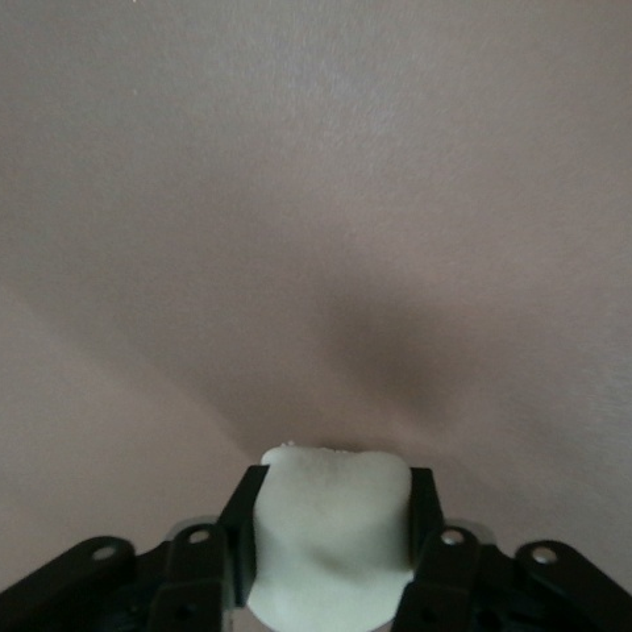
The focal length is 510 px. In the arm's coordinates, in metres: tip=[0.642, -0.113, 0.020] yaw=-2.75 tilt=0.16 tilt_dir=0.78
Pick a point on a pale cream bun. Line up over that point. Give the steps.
Pale cream bun: at (333, 545)
Spot straight below the gripper: (338, 514)
Error right in the image ≈ 0.006 m
Error up in the image ≈ 0.010 m (measured in the arm's xy plane; from this camera angle, the point appears below the landing spot)
Image right, in the arm's axes = (cos(yaw), sin(yaw)) = (cos(-2.75), sin(-2.75)) = (-0.924, -0.382)
Image up, in the arm's axes = (-sin(yaw), cos(yaw)) = (0.382, -0.924)
Move = error right × image right + error up × image up = 0.006 × (-0.924, -0.382) + 0.010 × (0.382, -0.924) = (-0.002, -0.012) m
Goal = tip + move = (0.642, -0.113) + (-0.002, -0.012) = (0.640, -0.125) m
Length of the move = √((-0.002)² + (-0.012)²) = 0.012 m
Lined up before moving (within 0.02 m)? 0.012 < 0.02, so yes
